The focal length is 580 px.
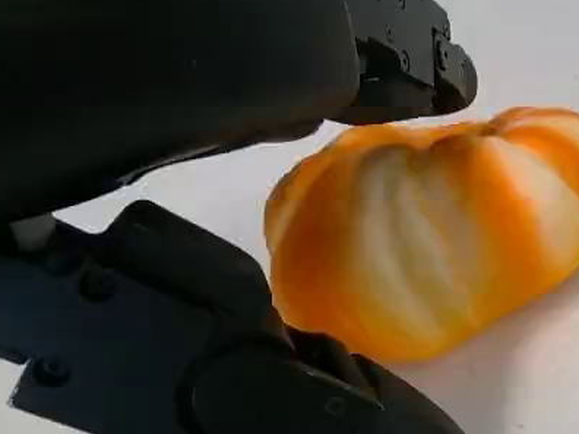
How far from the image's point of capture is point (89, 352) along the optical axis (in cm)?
8.2

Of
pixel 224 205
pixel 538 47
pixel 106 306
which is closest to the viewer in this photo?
pixel 106 306

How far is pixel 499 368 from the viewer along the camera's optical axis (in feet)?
0.50

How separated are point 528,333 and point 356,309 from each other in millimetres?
51

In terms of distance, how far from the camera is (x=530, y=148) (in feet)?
0.50

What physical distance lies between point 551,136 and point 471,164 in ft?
0.09

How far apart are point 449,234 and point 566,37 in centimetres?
16.5

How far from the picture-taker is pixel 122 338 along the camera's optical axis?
0.08 meters

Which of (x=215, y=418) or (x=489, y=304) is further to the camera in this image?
(x=489, y=304)

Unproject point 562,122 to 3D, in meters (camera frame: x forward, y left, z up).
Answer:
(0.159, -0.079, 0.028)

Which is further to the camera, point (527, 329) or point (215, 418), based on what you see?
point (527, 329)

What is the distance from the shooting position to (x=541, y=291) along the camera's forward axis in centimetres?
15.2

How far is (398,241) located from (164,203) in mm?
226

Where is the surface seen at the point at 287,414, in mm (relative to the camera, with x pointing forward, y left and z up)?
(91, 0, -32)

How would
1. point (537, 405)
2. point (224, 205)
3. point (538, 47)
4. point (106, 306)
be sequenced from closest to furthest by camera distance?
point (106, 306), point (537, 405), point (538, 47), point (224, 205)

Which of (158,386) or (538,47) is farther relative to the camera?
(538,47)

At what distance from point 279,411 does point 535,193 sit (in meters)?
0.09

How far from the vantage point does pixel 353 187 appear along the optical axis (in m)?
0.15

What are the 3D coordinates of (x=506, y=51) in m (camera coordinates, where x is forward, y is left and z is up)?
(0.273, -0.105, 0.081)

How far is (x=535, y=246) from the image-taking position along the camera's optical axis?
0.14 meters

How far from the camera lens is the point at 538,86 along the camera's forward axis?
24.0 cm

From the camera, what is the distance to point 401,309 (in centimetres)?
14.9

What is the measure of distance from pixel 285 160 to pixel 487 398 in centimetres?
19.2
